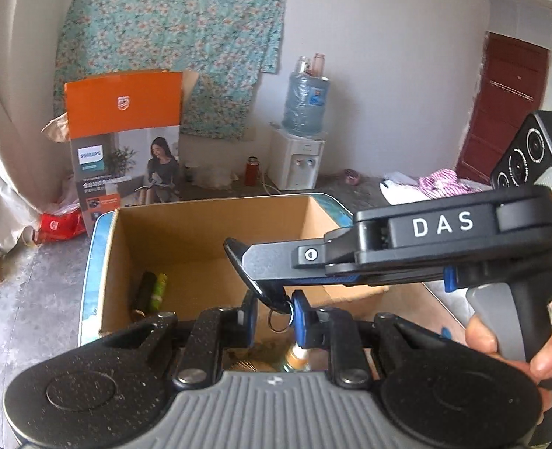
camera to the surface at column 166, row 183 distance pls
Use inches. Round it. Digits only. 42
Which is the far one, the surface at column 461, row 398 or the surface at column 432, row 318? surface at column 432, row 318
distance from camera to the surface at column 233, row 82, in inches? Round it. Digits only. 59
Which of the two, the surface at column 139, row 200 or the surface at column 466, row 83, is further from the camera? surface at column 466, row 83
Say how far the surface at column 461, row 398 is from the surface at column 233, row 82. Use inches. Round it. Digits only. 69
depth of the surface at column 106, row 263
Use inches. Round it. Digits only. 10
